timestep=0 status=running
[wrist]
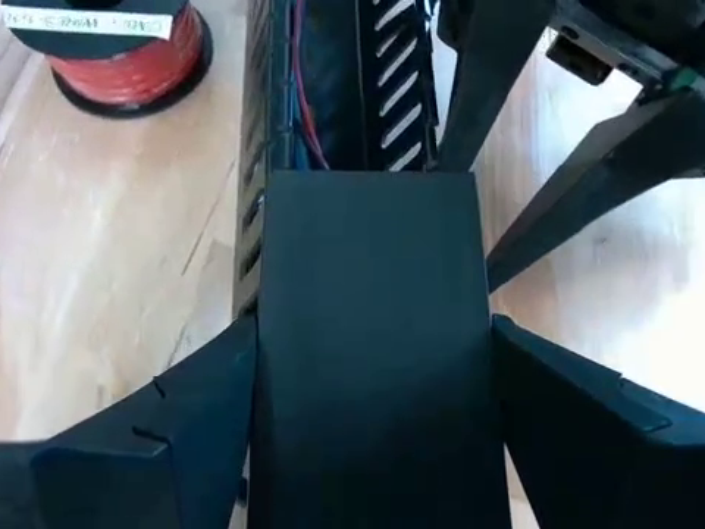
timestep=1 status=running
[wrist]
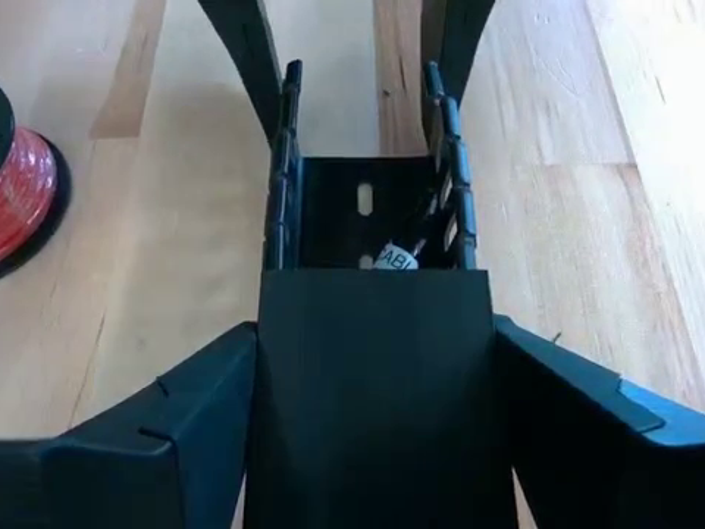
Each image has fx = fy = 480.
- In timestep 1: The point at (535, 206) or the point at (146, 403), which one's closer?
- The point at (146, 403)
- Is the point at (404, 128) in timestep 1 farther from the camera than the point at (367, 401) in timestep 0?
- Yes
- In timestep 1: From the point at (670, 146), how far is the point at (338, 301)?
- Roughly 14.6 cm
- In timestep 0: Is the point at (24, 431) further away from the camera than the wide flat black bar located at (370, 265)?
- Yes
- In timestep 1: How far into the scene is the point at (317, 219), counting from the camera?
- Roughly 15.8 cm
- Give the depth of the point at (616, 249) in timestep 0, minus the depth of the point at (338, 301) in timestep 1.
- 8.5 cm
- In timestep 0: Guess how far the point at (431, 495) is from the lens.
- Roughly 8.7 cm
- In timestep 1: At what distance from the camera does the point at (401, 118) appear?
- Roughly 17.7 cm
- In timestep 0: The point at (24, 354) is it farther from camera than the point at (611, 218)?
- No
